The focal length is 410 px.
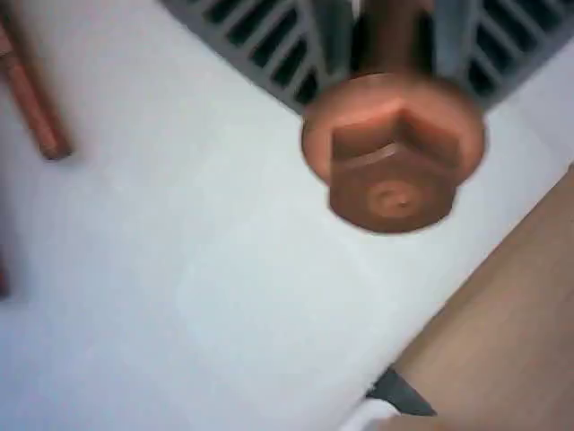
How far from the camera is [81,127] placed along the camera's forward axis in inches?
11.55

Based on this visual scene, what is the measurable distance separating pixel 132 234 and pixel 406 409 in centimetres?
22.2

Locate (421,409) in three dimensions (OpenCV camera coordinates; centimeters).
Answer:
(9.4, 12.9, 26.7)

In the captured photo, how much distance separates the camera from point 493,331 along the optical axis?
252 mm

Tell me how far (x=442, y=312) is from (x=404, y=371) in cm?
4.7

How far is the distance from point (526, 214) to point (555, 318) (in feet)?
0.214

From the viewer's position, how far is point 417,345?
263 millimetres

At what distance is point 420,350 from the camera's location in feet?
0.863

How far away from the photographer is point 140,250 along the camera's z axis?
29.5 centimetres

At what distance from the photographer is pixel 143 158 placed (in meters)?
0.286

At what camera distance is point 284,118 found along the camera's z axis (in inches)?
10.25

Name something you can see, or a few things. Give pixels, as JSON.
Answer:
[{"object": "copper bolt", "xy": [393, 157]}]

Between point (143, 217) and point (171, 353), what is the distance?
101mm

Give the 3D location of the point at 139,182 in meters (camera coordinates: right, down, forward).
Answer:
(-0.097, -0.019, 0.289)

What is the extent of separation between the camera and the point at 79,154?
0.973 ft
